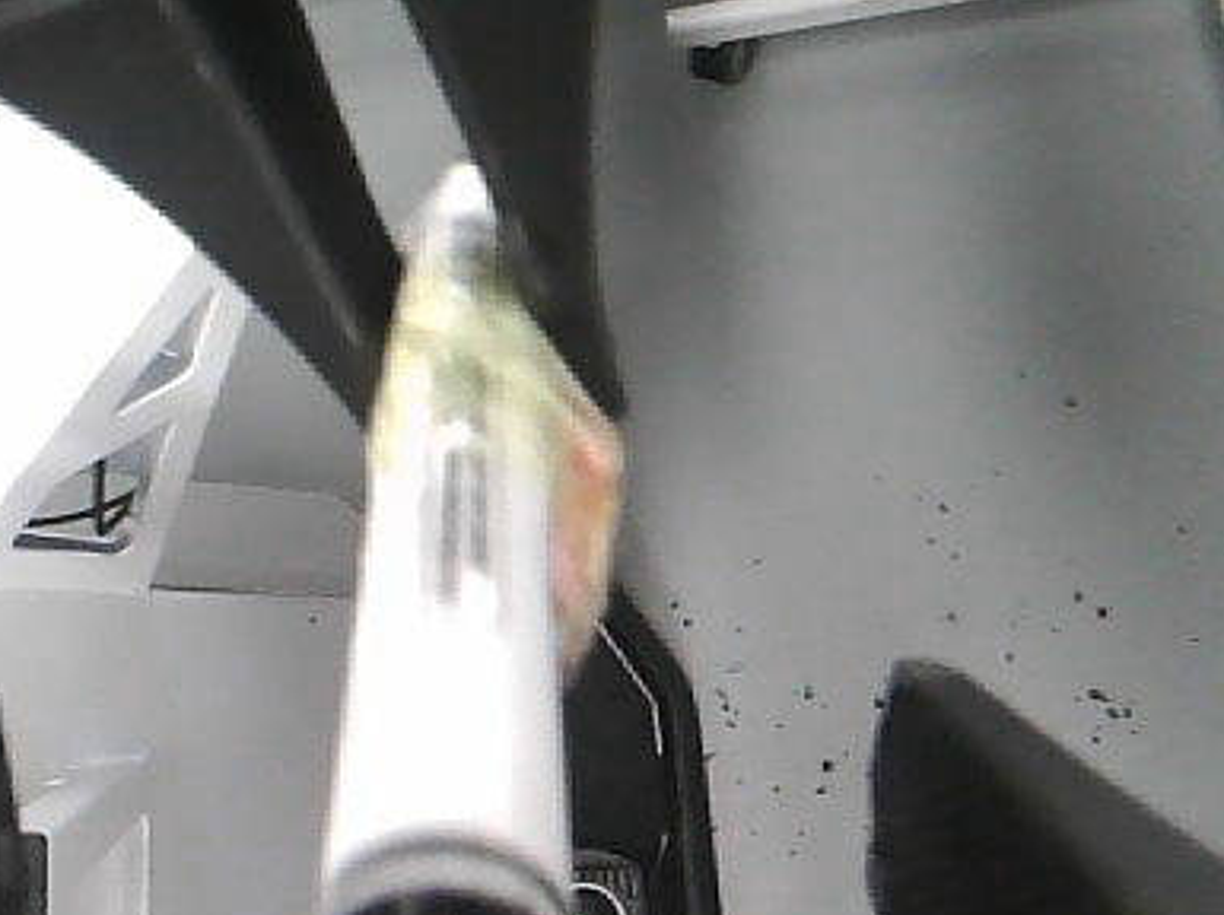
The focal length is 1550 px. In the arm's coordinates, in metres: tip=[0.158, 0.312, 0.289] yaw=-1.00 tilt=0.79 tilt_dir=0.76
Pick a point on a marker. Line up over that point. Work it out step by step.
Marker: at (456, 687)
Where the gripper would land: (457, 792)
Error right in the image ≈ 0.004 m
Error up in the image ≈ 0.003 m
Image right, in the arm's axes = (cos(yaw), sin(yaw)) = (cos(-1.00), sin(-1.00)) = (0.540, -0.841)
Image up, in the arm's axes = (-sin(yaw), cos(yaw)) = (0.841, 0.540)
Move = error right × image right + error up × image up = 0.004 × (0.540, -0.841) + 0.003 × (0.841, 0.540) = (0.005, -0.002) m
Goal = tip + move = (0.158, 0.312) + (0.005, -0.002) = (0.163, 0.310) m
Length of the move = √(0.005² + (-0.002)²) = 0.005 m
Lined up before moving (within 0.02 m)? 0.005 < 0.02, so yes
